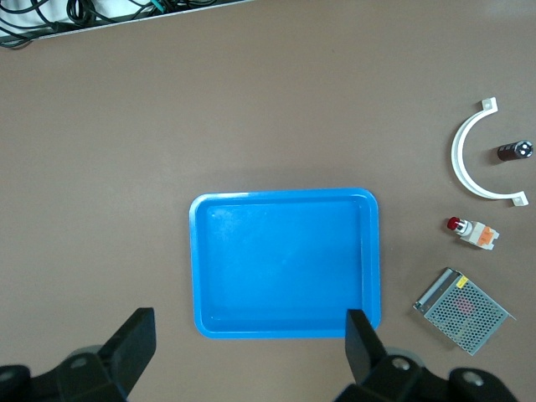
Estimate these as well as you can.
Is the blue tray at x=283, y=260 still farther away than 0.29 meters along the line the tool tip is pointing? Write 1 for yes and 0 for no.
1
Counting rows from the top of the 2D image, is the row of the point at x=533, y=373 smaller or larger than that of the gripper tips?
Larger
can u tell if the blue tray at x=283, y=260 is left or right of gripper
Right
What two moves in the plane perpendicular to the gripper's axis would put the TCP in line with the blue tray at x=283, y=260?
0.033 meters right and 0.079 meters down
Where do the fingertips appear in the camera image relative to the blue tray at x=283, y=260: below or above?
Below
